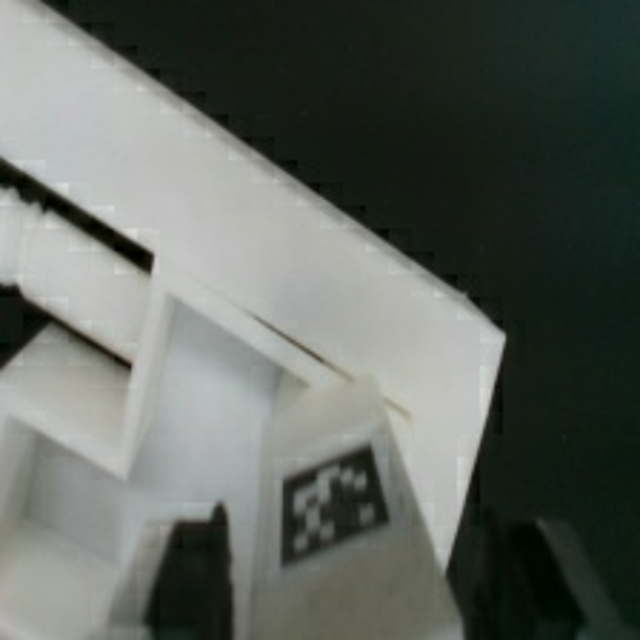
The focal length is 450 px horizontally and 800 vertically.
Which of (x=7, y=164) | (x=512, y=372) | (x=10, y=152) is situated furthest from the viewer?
(x=512, y=372)

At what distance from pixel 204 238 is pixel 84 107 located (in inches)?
1.25

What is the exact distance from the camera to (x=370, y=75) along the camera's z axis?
140 mm

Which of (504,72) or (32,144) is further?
(504,72)

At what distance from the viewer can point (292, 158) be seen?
141mm

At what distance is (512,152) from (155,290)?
11.3 centimetres

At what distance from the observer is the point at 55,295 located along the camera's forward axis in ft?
0.399

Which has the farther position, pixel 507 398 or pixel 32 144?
pixel 507 398

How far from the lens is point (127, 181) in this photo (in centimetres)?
11.0

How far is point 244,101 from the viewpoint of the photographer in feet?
0.448

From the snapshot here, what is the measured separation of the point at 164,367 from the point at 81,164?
46mm

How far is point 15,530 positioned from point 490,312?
157 millimetres

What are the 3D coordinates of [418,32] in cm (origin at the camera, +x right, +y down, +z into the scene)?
(2.9, -4.9, 13.9)

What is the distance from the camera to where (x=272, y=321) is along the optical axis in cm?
11.8

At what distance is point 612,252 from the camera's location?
0.514ft

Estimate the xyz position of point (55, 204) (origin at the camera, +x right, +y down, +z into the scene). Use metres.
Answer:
(-0.079, -0.018, 0.133)

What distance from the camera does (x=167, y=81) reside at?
0.438 ft

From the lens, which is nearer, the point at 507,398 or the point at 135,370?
the point at 135,370

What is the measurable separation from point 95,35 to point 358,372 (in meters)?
0.093

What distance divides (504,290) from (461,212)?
0.073 ft

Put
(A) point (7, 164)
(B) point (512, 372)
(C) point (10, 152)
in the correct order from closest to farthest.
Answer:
(C) point (10, 152)
(A) point (7, 164)
(B) point (512, 372)

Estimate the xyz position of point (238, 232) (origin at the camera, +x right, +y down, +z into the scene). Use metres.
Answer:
(-0.022, -0.012, 0.114)

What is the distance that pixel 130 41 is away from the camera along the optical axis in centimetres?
13.1
